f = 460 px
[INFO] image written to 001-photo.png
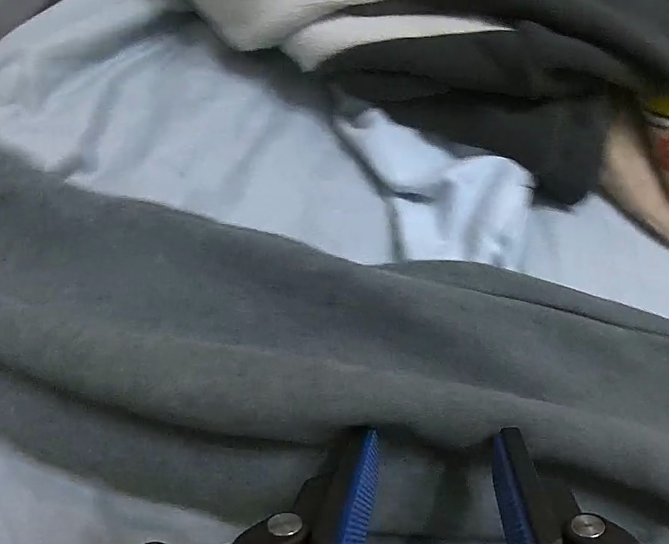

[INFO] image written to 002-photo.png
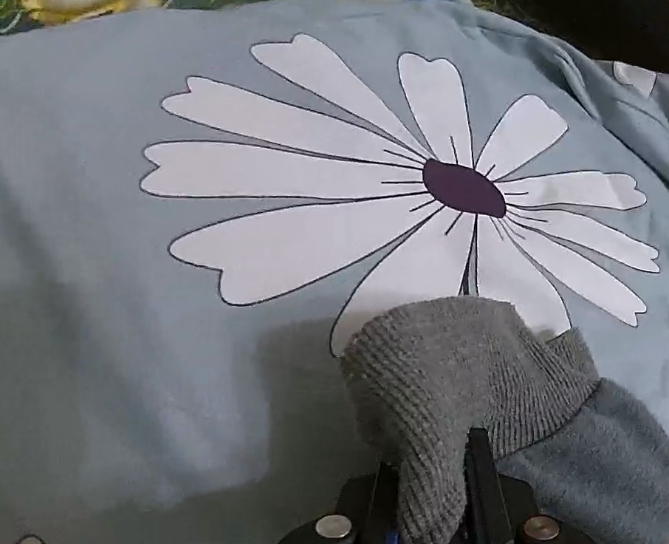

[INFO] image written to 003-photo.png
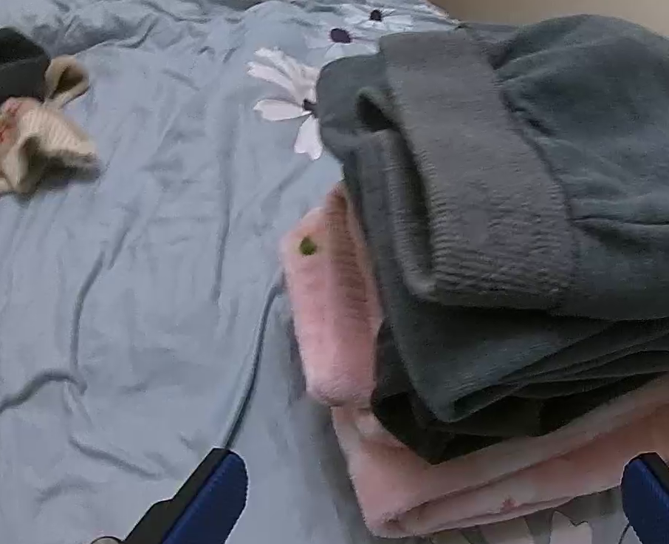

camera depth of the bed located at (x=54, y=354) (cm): 29
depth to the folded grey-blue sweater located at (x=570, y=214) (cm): 11
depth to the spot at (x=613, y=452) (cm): 21
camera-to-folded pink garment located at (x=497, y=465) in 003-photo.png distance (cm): 19
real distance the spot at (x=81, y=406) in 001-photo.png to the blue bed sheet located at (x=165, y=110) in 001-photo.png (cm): 14
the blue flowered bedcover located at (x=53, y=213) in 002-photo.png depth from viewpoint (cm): 12
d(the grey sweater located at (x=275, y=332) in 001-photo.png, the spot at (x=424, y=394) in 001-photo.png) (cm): 5
